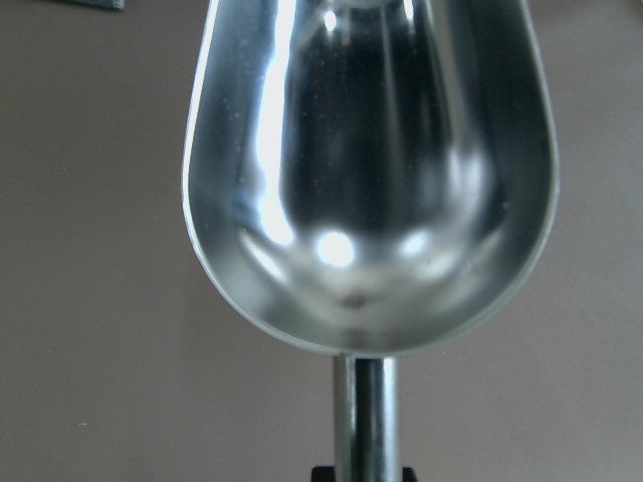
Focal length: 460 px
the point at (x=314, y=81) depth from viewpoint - 148 mm.
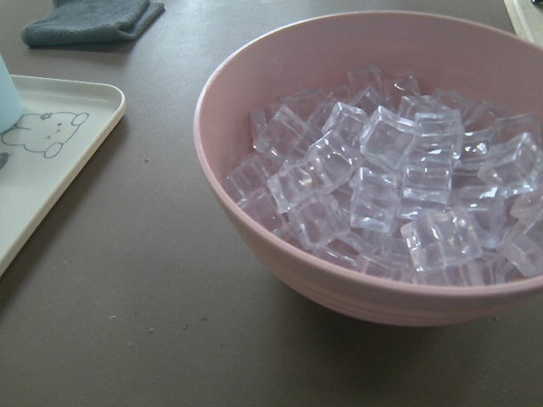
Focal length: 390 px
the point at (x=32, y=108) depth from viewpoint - 340 mm.
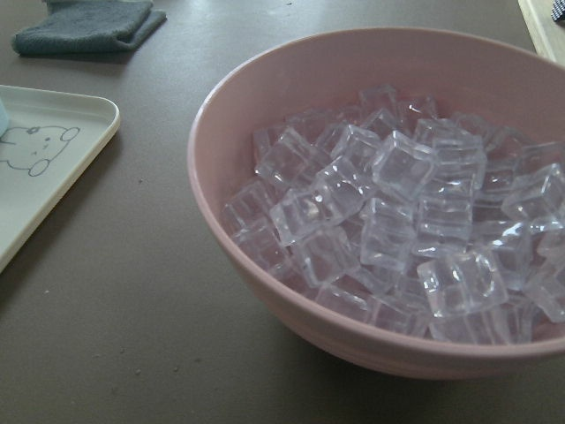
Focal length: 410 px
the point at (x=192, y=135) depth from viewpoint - 160 mm.
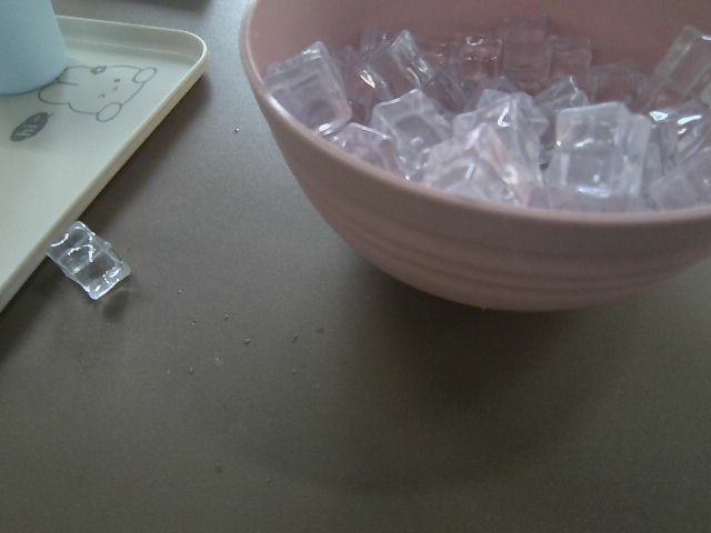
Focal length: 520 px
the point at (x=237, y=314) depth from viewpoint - 218 mm.
